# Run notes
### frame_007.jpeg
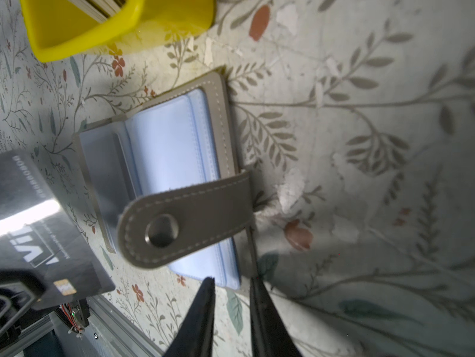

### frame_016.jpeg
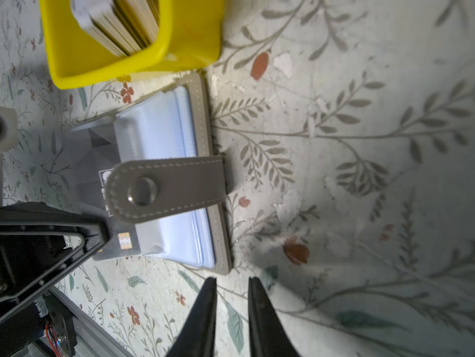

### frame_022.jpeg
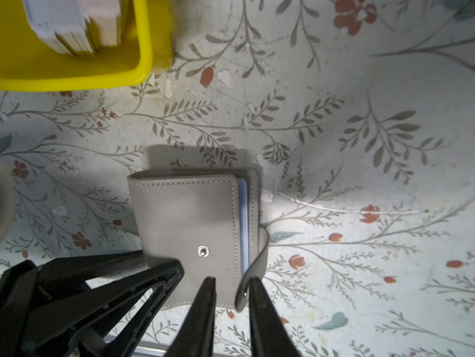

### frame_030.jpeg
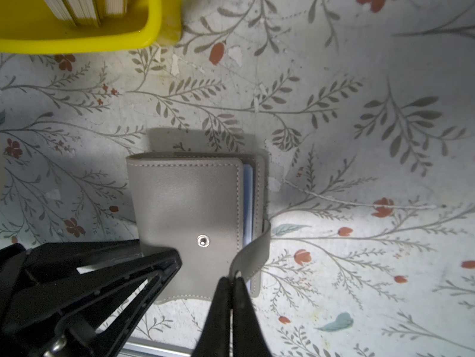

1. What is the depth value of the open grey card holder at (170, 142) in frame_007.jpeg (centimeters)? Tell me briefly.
Roughly 10.4 cm.
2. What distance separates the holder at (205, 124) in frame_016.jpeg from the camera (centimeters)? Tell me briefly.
Estimated at 10.1 cm.
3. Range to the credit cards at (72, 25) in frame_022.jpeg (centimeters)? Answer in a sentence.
The camera is 7.9 cm from the credit cards at (72, 25) in frame_022.jpeg.
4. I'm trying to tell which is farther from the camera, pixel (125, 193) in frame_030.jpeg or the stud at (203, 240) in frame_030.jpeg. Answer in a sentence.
Pixel (125, 193) in frame_030.jpeg lies farther out.
